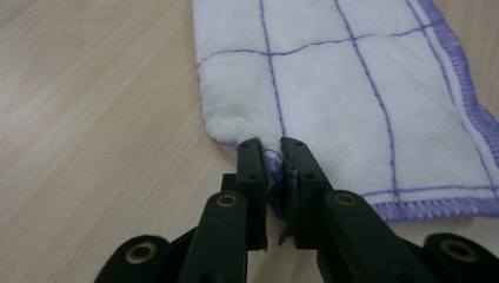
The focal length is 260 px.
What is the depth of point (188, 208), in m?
0.114
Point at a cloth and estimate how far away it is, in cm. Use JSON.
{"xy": [338, 73], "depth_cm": 12.1}
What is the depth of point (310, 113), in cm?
11.1
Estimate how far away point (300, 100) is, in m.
0.116
